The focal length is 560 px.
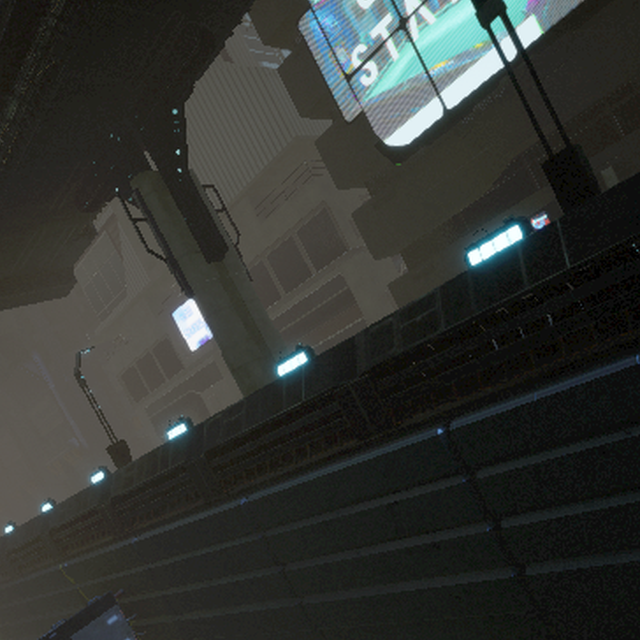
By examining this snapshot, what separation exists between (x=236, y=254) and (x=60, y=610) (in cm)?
1728

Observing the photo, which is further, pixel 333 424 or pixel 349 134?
pixel 349 134

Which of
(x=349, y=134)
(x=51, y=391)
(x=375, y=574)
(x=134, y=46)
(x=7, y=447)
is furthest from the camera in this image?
(x=7, y=447)

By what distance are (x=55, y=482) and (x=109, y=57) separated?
49.9m

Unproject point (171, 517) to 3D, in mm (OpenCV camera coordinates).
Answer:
(-4349, 5852, 15958)

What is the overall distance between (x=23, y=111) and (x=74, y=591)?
16.6m

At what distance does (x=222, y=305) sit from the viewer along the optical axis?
666 inches

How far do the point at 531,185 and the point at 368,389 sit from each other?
1198 cm

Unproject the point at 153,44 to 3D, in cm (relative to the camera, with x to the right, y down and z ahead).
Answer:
(-422, -686, 1581)

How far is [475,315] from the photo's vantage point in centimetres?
920

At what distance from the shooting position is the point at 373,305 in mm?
27761

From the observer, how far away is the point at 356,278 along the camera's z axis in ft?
92.0

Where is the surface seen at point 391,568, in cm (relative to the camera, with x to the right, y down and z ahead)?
(144, 507, 1073)

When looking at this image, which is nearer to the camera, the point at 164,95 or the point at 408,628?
the point at 408,628

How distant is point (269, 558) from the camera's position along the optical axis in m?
13.0

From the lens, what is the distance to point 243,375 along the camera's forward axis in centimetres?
1642

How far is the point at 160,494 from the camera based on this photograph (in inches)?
658

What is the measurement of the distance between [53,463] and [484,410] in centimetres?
5142

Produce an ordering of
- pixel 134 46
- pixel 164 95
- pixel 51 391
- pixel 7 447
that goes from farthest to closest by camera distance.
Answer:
pixel 7 447 → pixel 51 391 → pixel 164 95 → pixel 134 46

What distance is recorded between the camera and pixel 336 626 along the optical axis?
12151 mm

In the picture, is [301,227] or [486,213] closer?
[486,213]

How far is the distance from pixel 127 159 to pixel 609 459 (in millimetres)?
15856

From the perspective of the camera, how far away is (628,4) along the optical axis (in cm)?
1572
